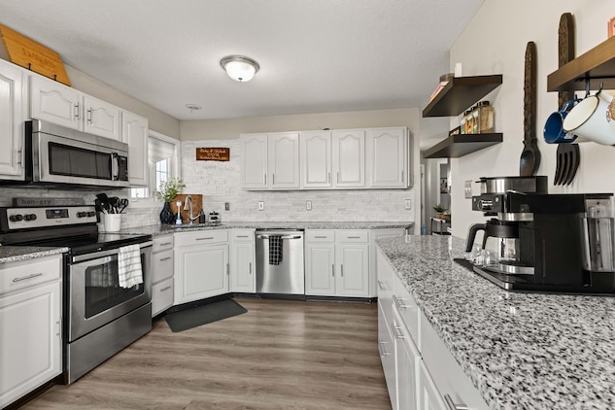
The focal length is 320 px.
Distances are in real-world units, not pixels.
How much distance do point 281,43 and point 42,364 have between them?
2781 millimetres

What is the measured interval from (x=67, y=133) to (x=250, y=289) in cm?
251

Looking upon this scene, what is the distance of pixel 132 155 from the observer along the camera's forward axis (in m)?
3.32

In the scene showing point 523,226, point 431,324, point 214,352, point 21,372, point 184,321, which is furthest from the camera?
point 184,321

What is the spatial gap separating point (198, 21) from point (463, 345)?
255 centimetres

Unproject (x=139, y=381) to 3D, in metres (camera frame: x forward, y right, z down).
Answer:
(2.15, -1.14, 1.19)

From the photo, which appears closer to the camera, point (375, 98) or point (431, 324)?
point (431, 324)

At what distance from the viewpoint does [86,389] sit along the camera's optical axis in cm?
207

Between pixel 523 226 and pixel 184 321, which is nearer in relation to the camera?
pixel 523 226

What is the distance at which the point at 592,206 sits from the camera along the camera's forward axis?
1.00 meters

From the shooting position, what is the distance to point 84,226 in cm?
289

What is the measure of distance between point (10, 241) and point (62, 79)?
1.41 m

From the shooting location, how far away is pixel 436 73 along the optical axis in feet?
10.6

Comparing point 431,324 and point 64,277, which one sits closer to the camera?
point 431,324

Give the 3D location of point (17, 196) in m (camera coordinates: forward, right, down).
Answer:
(2.49, -2.26, -0.06)

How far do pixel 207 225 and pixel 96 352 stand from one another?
1.83 m

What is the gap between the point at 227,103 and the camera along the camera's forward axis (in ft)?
13.5

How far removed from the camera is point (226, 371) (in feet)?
7.43

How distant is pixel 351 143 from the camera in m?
4.19

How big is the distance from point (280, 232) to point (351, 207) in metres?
1.12

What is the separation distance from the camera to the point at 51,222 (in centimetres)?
257

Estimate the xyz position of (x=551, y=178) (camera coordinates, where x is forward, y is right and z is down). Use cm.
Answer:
(137, 106, -12)

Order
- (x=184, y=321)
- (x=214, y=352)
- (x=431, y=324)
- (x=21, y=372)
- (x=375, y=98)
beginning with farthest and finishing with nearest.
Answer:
(x=375, y=98), (x=184, y=321), (x=214, y=352), (x=21, y=372), (x=431, y=324)
